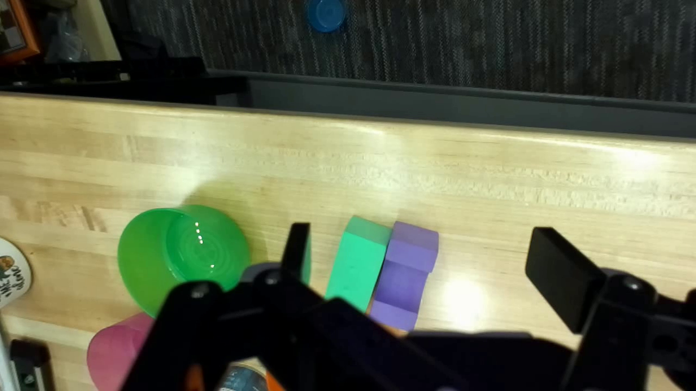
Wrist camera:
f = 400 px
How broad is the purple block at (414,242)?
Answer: 3.7 centimetres
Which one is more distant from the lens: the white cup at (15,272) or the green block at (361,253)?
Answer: The white cup
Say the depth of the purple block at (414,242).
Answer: 30.7 centimetres
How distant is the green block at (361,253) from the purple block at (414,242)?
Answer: 4.2 centimetres
